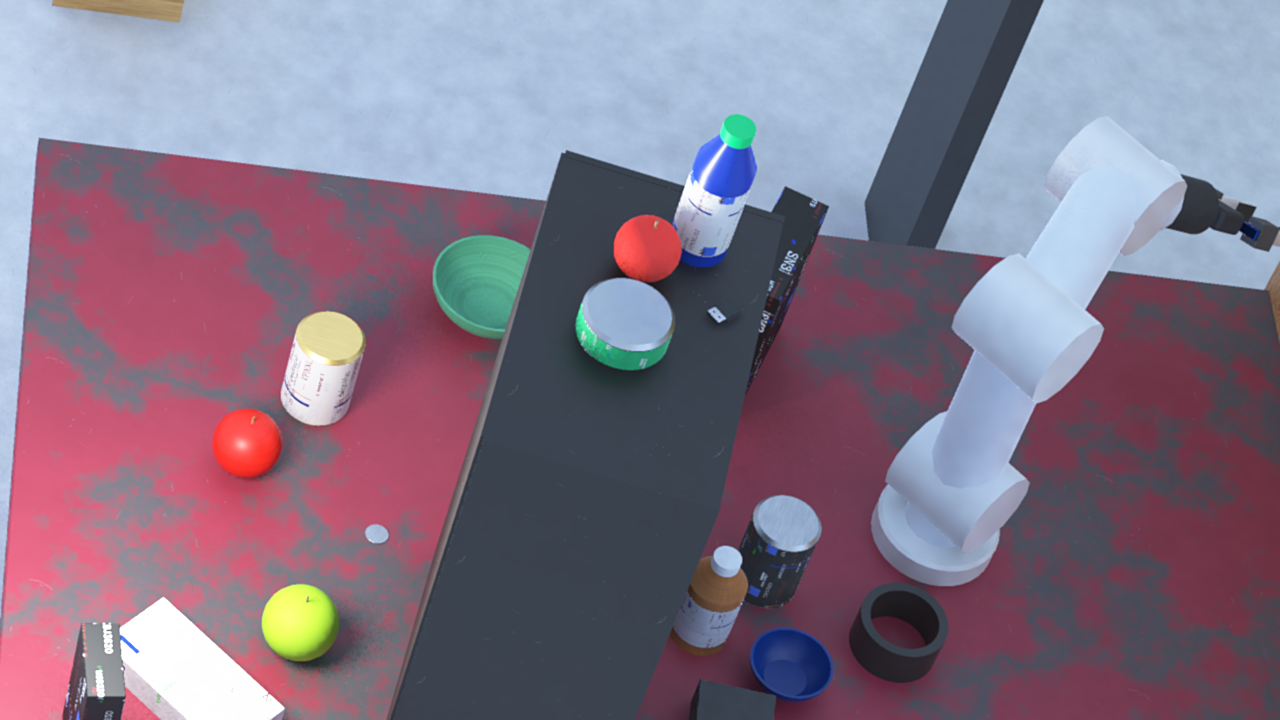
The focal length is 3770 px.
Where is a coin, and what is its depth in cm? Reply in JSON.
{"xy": [376, 534], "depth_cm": 394.7}
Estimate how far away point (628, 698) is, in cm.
348.5
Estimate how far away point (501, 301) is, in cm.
419.4
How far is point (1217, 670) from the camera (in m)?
4.097
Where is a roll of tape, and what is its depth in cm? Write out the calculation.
Position in the image: (891, 655)
Opposite edges: (876, 676), (919, 589)
Apparent size = sqrt((919 - 876)**2 + (676 - 589)**2) = 97 px
True size ~ 10.7 cm
Distance = focal length * true size / apparent size = 3770 * 10.7 / 97 = 415.9 cm
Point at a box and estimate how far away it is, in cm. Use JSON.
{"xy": [96, 675], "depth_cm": 356.5}
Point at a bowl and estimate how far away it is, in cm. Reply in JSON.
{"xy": [480, 282], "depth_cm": 420.4}
